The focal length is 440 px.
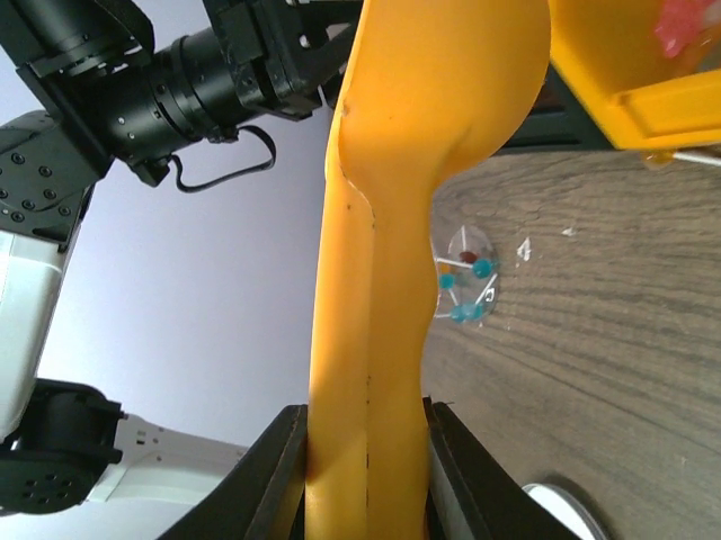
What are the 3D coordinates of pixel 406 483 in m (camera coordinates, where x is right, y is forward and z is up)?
(0.008, 0.076, -0.037)

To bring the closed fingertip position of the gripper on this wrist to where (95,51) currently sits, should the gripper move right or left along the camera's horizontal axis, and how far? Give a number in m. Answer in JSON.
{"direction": "left", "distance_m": 0.146}

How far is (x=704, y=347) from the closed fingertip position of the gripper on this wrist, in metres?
0.176

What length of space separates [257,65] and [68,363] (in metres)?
0.693

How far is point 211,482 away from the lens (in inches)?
16.90

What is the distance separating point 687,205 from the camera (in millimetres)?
192

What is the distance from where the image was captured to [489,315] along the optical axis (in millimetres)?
339

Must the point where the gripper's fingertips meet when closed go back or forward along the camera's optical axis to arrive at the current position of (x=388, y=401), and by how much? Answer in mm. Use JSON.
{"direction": "back", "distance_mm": 17}

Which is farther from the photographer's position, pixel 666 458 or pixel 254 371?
pixel 254 371

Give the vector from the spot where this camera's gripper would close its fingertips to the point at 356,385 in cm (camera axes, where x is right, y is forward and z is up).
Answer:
(-0.2, -1.7, 1.4)

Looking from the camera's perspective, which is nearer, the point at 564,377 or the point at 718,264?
the point at 718,264

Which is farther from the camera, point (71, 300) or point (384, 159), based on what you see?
point (71, 300)

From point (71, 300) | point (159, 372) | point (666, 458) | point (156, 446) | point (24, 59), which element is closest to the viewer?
point (666, 458)

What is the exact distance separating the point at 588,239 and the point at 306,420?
0.708ft

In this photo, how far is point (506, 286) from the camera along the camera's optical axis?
0.317 m

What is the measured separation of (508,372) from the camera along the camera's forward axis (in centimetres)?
32.0

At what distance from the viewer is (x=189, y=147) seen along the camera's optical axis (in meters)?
0.736

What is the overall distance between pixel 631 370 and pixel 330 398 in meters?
0.207

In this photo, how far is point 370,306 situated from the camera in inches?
3.17

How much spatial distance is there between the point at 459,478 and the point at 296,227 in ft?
2.491

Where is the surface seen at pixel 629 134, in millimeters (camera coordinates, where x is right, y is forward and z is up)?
(111, 178, 55)

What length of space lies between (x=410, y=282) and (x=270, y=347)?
760 millimetres

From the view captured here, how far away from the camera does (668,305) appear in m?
0.203

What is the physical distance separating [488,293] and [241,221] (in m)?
0.546

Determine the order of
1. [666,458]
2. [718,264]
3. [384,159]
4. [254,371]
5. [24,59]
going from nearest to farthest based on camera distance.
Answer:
[384,159] → [718,264] → [666,458] → [24,59] → [254,371]

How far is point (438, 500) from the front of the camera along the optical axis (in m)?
0.076

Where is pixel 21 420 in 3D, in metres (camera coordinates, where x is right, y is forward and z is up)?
(-0.272, 0.352, -0.122)
